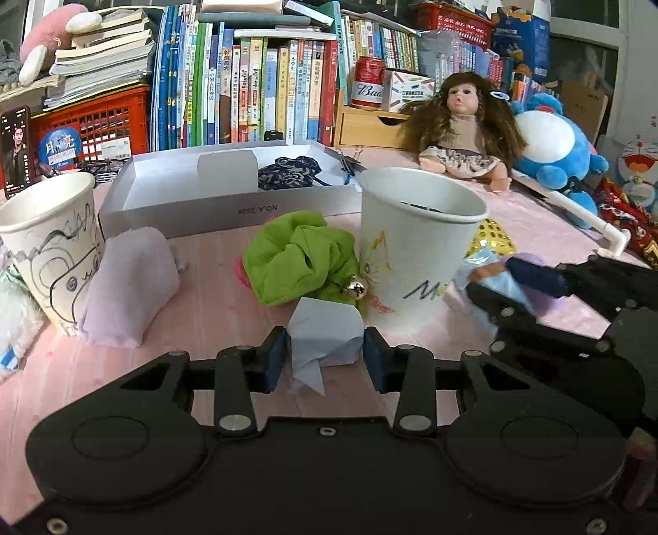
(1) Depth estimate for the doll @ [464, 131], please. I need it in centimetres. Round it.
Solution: Roughly 51 centimetres from the viewpoint.
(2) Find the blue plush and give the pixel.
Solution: [551, 144]
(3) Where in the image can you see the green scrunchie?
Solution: [300, 259]
